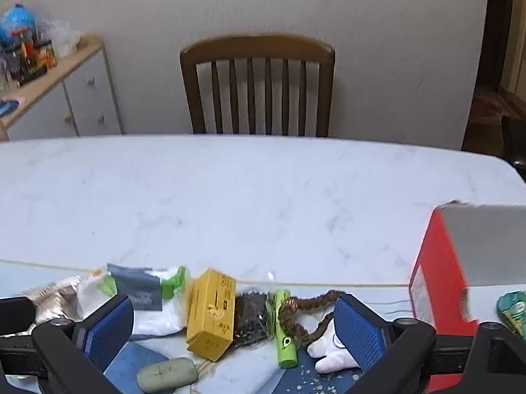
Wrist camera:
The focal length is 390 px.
Q1. Would the yellow box seen at [207, 331] be too wide for fingers opened to 0.09 m?
a. No
b. Yes
A1. a.

Q2. Looking at this image, is the green tube placed to the right or the left of the red box seen at [478, 254]?
a. left
b. right
A2. a.

Q3. To put the yellow box seen at [207, 331] at the red box seen at [478, 254], which way in the frame must it move? Select up or down.
a. down
b. up
A3. b.

Q4. Could you work out how the green tube seen at [285, 347] must move to reach the yellow box seen at [207, 331], in terms of the camera's left/right, up/down and forward/back?
a. right 0.067 m, up 0.018 m, back 0.006 m
b. left 0.067 m, up 0.018 m, back 0.006 m
A4. b.

